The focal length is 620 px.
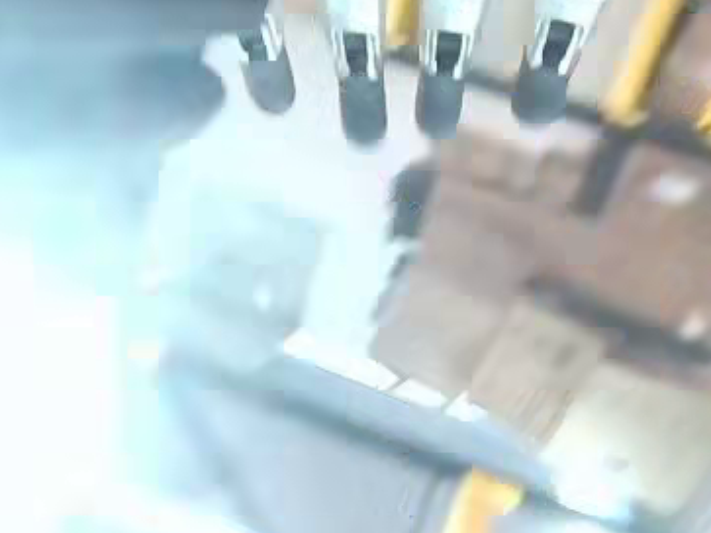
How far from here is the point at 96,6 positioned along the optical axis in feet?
0.211

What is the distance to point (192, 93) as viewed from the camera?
0.085 metres

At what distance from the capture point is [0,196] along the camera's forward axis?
85 mm

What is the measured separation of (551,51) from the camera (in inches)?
5.80

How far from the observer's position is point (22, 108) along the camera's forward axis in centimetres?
7.3

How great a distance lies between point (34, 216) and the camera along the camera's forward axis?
0.295 ft

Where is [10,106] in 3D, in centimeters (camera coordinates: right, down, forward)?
(-4.0, -1.8, 7.3)

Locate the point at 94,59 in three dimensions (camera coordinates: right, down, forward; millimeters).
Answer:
(-29, -23, 71)

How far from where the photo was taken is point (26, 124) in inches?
2.98

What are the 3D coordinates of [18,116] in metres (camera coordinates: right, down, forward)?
(-0.039, -0.018, 0.074)

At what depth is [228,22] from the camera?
76 millimetres

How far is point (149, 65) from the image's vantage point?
0.076 m
